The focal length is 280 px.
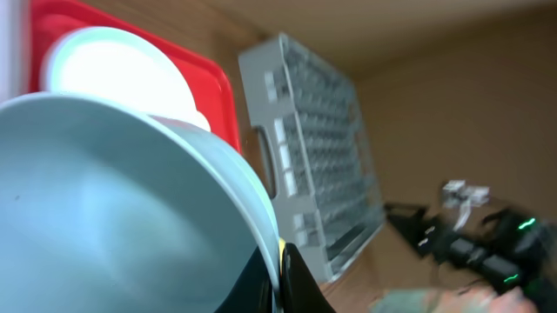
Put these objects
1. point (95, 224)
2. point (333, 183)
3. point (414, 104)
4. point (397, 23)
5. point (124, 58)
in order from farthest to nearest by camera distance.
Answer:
point (414, 104) → point (397, 23) → point (333, 183) → point (124, 58) → point (95, 224)

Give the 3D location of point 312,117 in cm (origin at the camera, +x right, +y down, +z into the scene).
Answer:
(7.1, -8.5, 60.3)

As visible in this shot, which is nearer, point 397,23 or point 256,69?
point 256,69

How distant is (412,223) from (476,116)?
0.558m

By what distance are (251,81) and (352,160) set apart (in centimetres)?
37.3

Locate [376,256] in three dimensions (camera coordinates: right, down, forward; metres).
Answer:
(0.350, 0.356, 1.009)

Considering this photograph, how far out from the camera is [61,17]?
302 millimetres

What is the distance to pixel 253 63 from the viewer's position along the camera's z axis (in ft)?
1.840

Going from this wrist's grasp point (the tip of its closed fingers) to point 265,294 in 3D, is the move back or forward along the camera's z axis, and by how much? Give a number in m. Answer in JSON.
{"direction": "back", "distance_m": 0.031}

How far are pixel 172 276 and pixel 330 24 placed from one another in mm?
687

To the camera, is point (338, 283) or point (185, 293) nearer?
point (185, 293)

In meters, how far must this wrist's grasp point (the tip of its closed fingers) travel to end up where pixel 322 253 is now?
0.440

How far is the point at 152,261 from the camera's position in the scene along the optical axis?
0.137m

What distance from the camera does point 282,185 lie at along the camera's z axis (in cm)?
54.0

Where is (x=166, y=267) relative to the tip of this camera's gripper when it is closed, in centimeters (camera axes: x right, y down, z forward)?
(-5.4, 2.0, 4.2)

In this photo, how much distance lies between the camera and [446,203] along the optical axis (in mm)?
462

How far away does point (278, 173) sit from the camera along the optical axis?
543mm

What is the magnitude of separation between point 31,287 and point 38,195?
0.036 m

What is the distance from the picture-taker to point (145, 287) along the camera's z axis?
0.133 metres

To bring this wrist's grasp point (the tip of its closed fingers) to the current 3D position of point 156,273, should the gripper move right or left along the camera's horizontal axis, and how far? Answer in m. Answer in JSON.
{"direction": "left", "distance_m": 0.058}

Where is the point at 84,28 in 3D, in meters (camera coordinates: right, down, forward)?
(-0.222, -0.149, 0.320)

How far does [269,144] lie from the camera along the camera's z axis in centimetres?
55.2

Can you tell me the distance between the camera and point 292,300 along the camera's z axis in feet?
0.192

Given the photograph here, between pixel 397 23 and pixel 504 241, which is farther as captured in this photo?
pixel 397 23

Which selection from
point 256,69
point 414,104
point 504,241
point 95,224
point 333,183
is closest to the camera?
point 95,224

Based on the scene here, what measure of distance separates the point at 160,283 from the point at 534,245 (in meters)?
0.504

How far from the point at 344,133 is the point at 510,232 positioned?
16.67 inches
